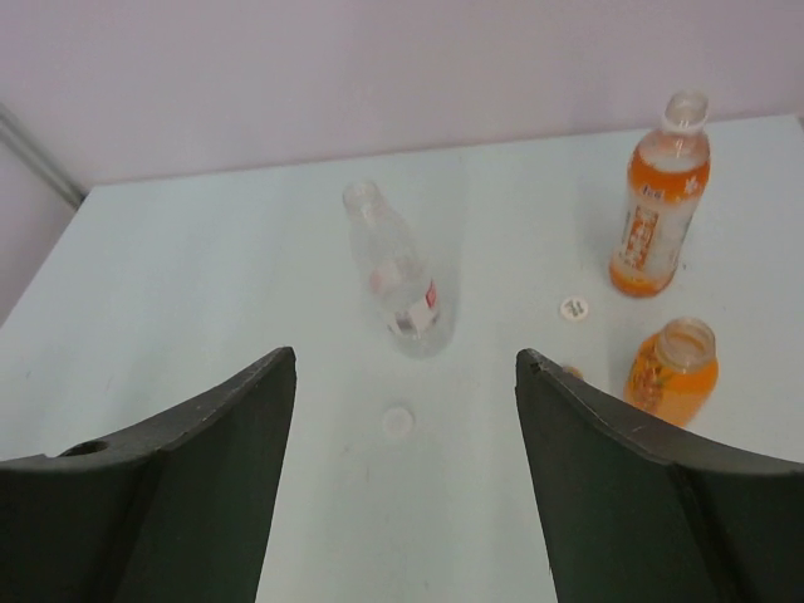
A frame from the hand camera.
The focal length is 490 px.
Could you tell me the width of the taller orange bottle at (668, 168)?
Looks like 5.6 centimetres.
